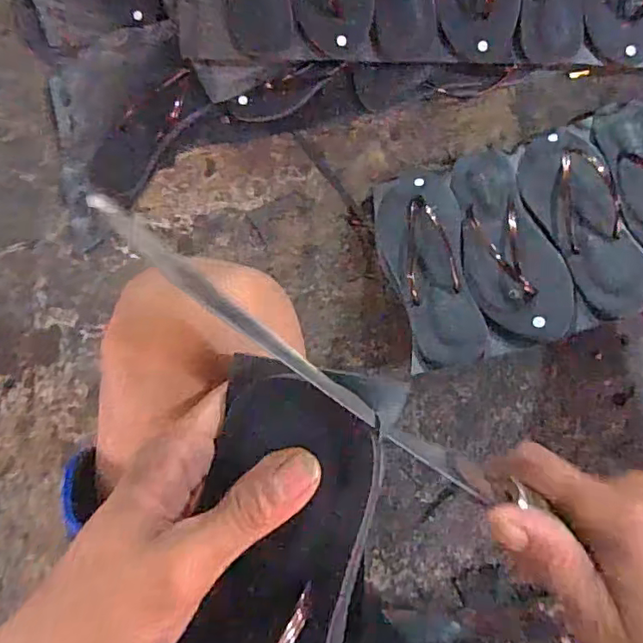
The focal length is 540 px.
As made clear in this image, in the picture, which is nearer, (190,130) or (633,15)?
(633,15)

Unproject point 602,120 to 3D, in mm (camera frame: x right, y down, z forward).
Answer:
(349, -249, 623)

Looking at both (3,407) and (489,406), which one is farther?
(3,407)

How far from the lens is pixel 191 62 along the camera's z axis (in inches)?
27.72

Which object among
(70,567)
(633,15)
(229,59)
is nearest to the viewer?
(70,567)

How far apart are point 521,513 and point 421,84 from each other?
1.937 feet

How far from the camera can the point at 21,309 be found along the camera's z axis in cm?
75.5

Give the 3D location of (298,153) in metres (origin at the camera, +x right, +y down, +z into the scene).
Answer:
(-0.029, -0.230, 0.726)

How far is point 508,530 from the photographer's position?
0.23 meters

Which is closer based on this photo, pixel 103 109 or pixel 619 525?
pixel 619 525

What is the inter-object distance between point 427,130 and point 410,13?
0.477ft

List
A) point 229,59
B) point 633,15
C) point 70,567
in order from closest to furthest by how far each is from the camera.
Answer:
point 70,567
point 633,15
point 229,59

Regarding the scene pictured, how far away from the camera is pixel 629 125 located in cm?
59.8

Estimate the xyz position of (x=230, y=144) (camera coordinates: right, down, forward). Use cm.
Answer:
(-12.2, -24.5, 73.8)

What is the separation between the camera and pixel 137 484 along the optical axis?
23.6 centimetres

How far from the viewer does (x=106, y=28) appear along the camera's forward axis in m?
0.73

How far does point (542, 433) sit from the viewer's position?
62.7 centimetres

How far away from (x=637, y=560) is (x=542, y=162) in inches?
20.20

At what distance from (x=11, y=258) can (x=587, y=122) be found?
2.530ft

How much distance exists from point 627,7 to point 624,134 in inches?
6.02

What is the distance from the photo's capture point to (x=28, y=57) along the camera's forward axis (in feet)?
2.56

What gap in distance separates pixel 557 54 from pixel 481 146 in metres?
0.14

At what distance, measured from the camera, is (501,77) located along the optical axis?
651 millimetres
